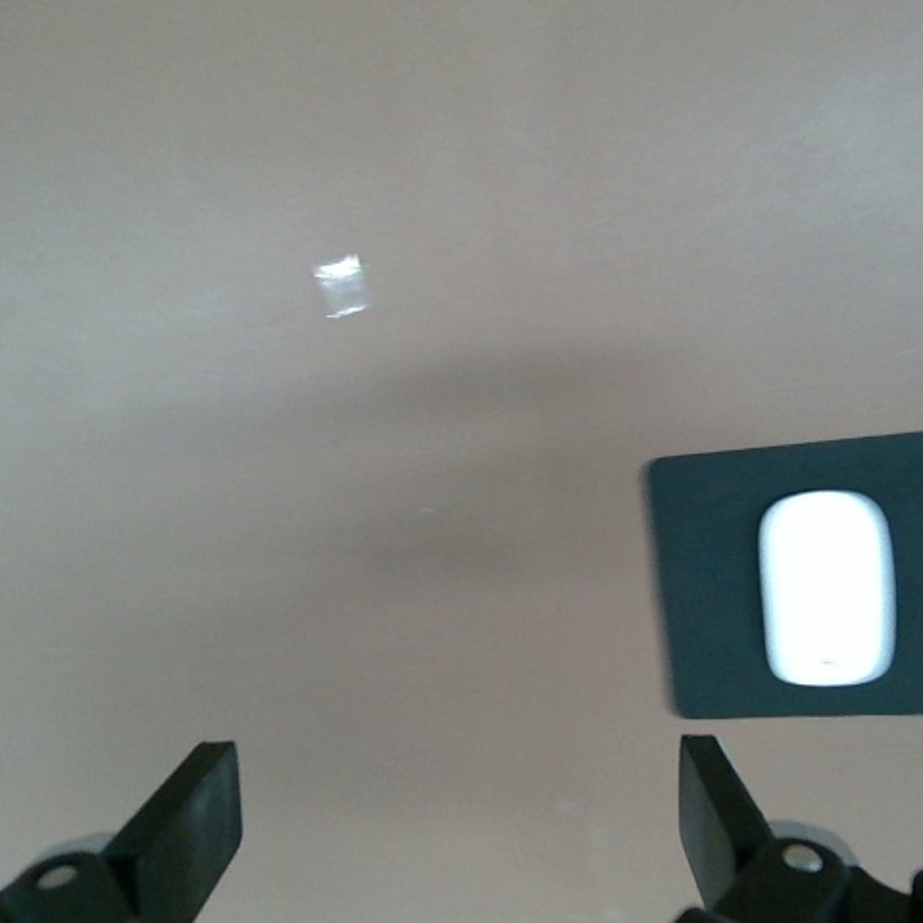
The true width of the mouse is 0.067 metres.
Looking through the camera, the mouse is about 0.393 metres away.
